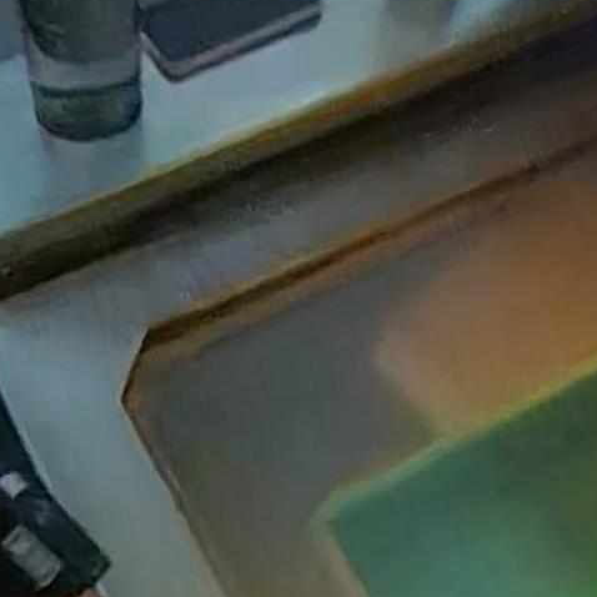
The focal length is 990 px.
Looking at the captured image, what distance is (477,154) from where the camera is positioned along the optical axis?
923 millimetres

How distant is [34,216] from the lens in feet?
2.551

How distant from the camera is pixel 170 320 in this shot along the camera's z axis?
0.809 meters

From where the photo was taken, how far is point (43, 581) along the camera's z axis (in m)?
0.453

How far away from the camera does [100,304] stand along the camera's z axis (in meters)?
0.791

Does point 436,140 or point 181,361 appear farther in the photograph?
point 436,140

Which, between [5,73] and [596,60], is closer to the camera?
[5,73]

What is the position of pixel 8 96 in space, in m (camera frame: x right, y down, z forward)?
(-0.233, -0.161, 0.778)

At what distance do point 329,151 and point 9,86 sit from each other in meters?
0.275

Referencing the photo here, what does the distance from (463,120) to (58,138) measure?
0.370 metres

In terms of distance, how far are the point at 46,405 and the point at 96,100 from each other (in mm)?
247

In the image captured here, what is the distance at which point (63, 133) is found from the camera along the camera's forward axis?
2.577 feet

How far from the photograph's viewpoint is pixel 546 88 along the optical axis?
94.0 centimetres

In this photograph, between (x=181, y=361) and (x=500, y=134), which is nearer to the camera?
(x=181, y=361)

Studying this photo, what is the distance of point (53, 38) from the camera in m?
0.766

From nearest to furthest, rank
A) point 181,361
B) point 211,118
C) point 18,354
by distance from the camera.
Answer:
1. point 18,354
2. point 181,361
3. point 211,118

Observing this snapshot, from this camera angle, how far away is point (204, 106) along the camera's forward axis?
34.89 inches

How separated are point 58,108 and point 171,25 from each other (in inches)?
5.25

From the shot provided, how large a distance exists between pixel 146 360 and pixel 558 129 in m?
0.453

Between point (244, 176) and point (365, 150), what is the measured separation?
12.1 centimetres

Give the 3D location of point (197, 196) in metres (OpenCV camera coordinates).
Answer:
(-0.083, -0.084, 0.807)

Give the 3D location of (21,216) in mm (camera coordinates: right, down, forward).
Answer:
(-222, -65, 782)

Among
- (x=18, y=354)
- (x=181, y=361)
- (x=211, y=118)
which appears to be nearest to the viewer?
(x=18, y=354)
